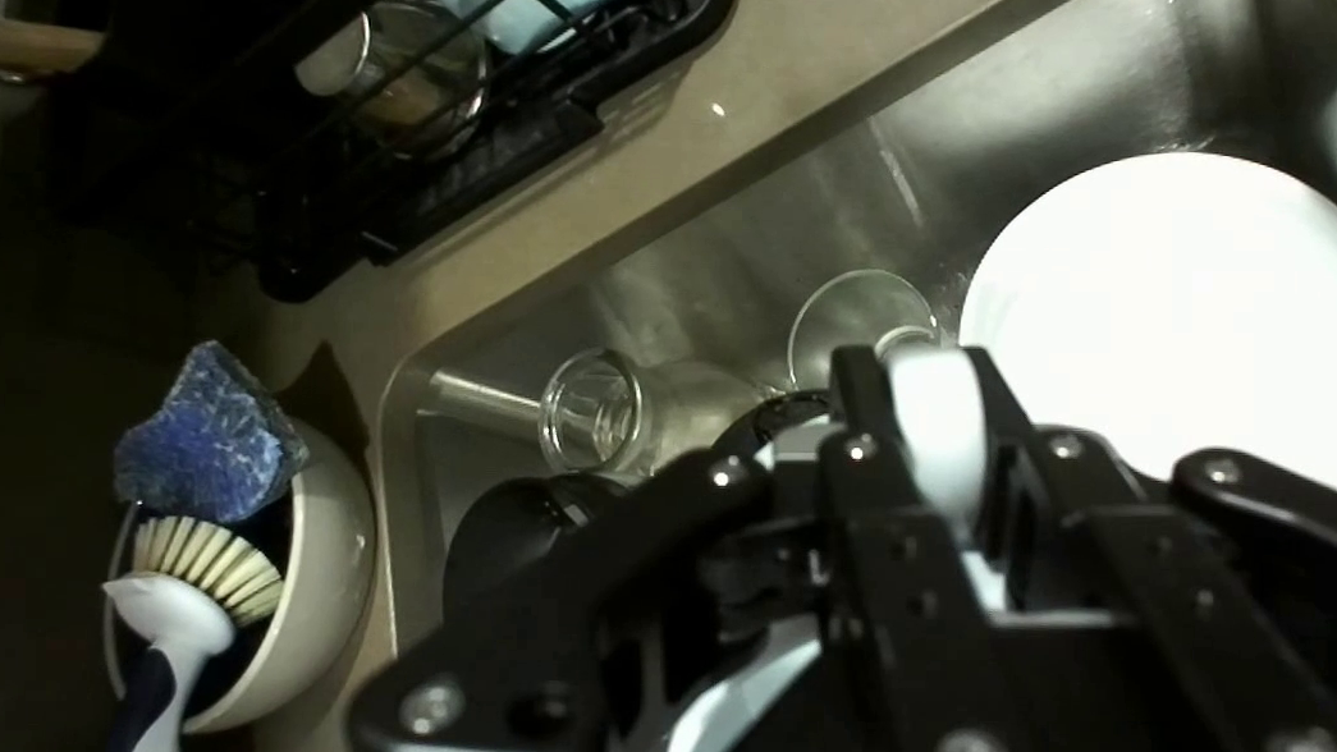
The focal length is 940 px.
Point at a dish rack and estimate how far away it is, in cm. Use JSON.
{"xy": [215, 164], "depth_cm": 40.6}
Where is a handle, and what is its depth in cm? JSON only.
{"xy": [142, 746], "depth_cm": 35.3}
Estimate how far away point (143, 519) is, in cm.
40.8
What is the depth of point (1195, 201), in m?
0.383
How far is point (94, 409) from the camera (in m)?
0.458
